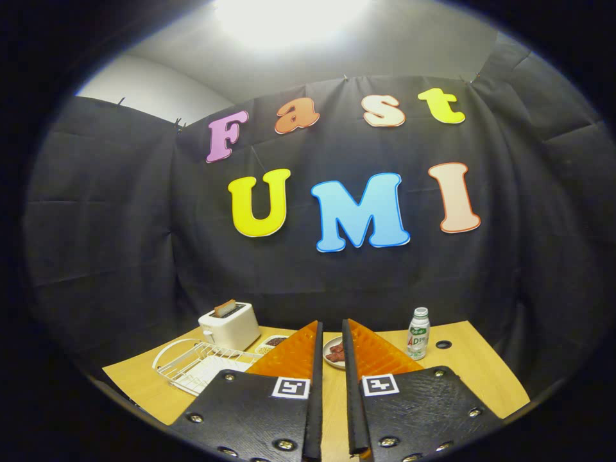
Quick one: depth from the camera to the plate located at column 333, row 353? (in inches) Roughly 20.7 in.
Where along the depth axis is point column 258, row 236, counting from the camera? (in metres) Maybe 0.869 m.
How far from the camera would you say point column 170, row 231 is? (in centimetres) Looks like 103.4 cm.
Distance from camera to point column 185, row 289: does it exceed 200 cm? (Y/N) N
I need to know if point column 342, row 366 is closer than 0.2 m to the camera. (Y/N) N
